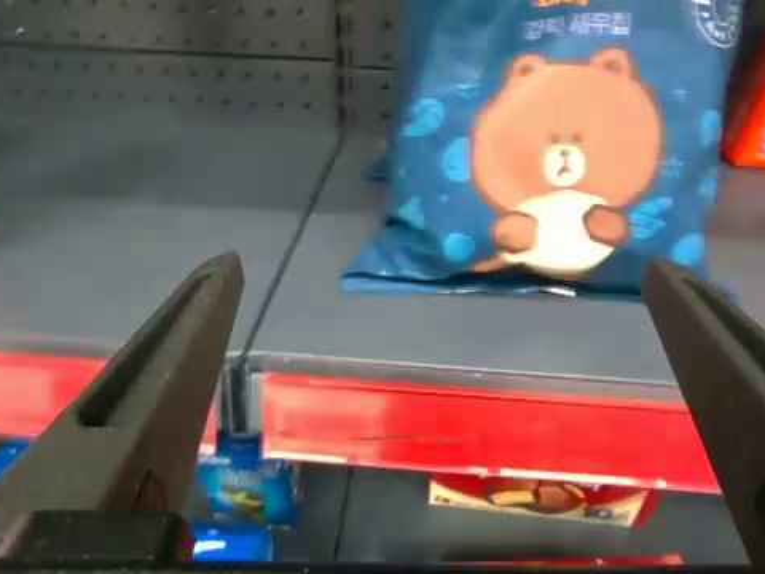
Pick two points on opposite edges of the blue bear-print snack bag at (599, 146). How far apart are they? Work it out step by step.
Actual size ≈ 16.4 cm
Edge pixels: (391, 143), (718, 148)
Apparent size = √((718 - 391)² + (148 - 143)²) = 327 px
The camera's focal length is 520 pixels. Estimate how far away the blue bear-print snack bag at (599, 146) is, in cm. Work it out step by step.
Distance from the camera = focal length · actual size / apparent size = 520 · 16.4 / 327 = 26.1 cm
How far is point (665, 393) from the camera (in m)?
0.233
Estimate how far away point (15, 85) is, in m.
0.473
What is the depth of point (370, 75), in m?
0.460
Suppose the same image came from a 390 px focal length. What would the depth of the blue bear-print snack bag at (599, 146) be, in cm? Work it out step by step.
Distance from the camera = focal length · actual size / apparent size = 390 · 16.4 / 327 = 19.6 cm
